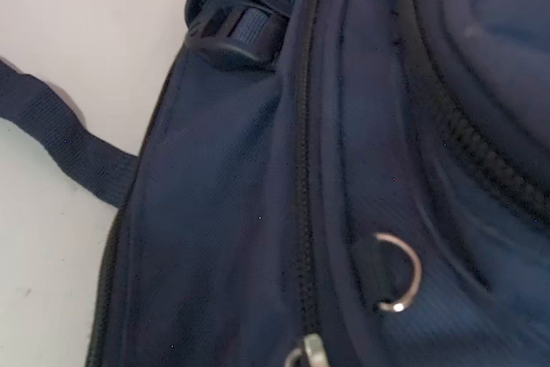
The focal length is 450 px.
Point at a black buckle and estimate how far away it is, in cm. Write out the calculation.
Pixel: (235, 32)
Endpoints: (224, 68), (247, 0)
Size in the image = sqrt((247 - 224)^2 + (68 - 0)^2) = 72 px
True size: about 3.2 cm
Distance from the camera = focal length * true size / size in the image = 450 * 3.2 / 72 = 20.0 cm
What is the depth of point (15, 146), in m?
0.196
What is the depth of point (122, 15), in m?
0.246
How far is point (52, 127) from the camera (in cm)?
19.9
